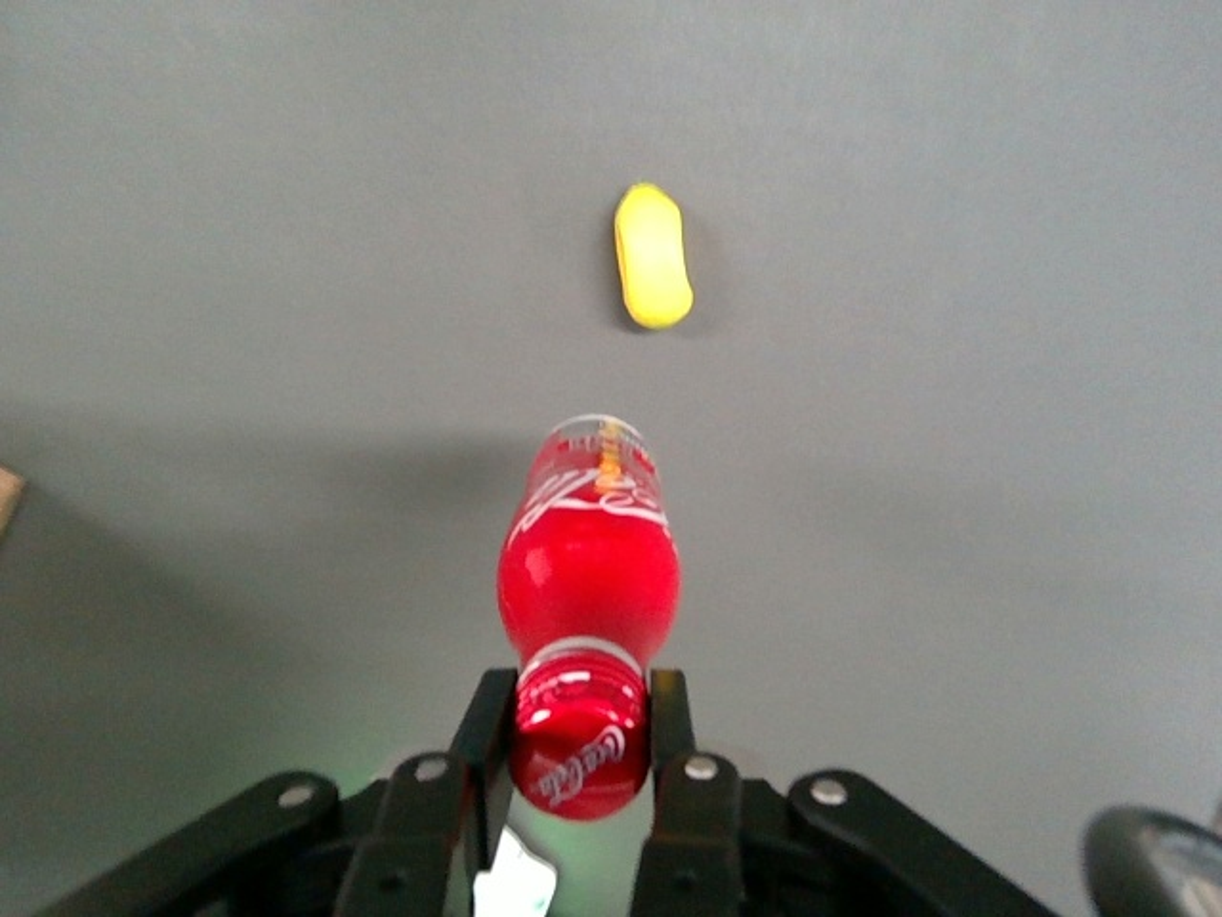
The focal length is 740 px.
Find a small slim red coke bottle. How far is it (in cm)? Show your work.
Location: (587, 574)
Opposite edges: (503, 618), (674, 618)
Size in pixels = 674 - 503 = 171 px
Actual size ≈ 4.4 cm
Distance from the camera = focal length × actual size / size in pixels = 740 × 4.4 / 171 = 19.0 cm
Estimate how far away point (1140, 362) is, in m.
0.52
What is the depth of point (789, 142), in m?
0.46
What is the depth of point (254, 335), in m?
0.47
